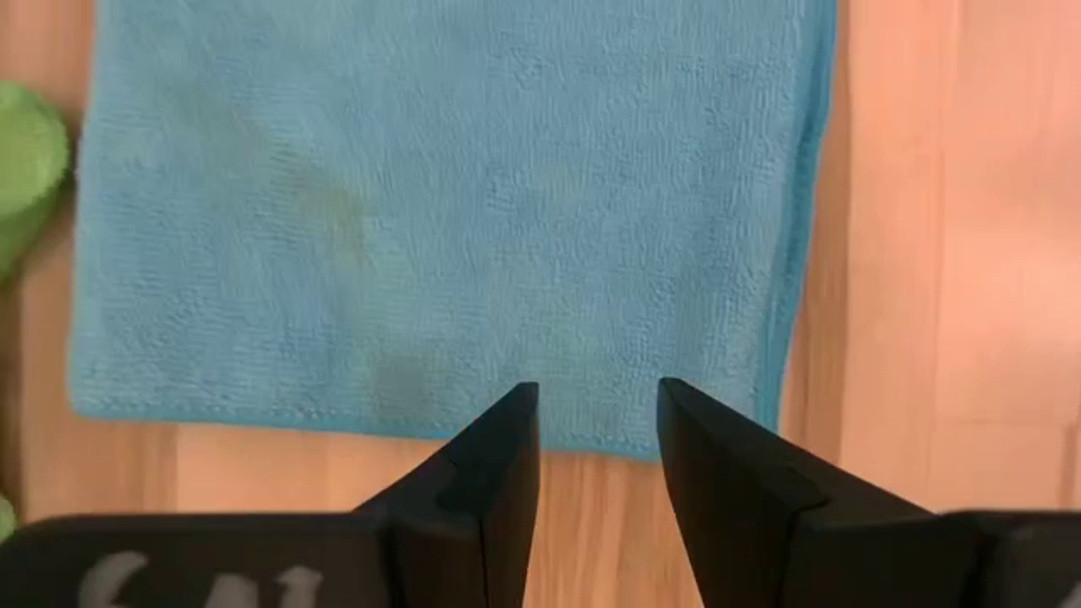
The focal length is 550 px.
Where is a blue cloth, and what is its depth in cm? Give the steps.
Pixel: (436, 200)
Opposite edges: (82, 194), (807, 232)
Apparent span = sqrt((807 - 82)^2 + (232 - 194)^2) = 726 px
Physical span: about 21.7 cm
Distance from the camera = focal length * physical span / apparent span = 550 * 21.7 / 726 = 16.4 cm
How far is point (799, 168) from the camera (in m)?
0.17
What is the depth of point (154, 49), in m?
0.15
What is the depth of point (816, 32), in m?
0.17
